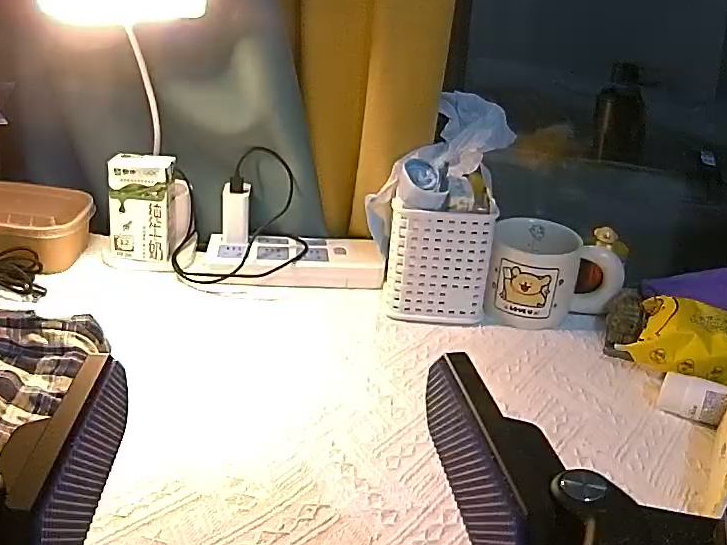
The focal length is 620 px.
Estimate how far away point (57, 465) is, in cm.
8.1
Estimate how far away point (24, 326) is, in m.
0.444
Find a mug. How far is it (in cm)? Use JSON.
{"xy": [537, 257], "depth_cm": 53.9}
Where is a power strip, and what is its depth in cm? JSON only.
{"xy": [337, 262], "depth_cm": 64.5}
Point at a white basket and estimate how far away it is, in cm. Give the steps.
Position in the image: (437, 266)
Opposite edges: (388, 254), (489, 266)
Size in pixels = sqrt((489 - 388)^2 + (266 - 254)^2) = 102 px
Actual size: about 9.7 cm
Depth = focal length * actual size / size in pixels = 620 * 9.7 / 102 = 59.0 cm
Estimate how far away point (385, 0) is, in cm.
53.4
